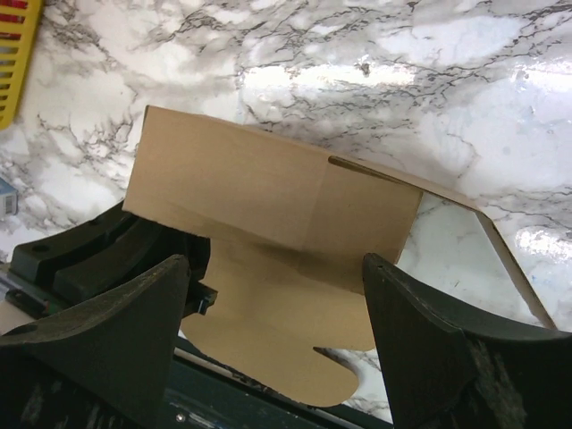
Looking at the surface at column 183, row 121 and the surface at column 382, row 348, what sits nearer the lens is the surface at column 382, row 348.
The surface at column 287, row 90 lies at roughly 25.4 centimeters from the camera.
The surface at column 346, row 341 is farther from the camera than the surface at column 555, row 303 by 6.8 centimeters.
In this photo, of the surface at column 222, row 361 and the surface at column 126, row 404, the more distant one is the surface at column 222, row 361.
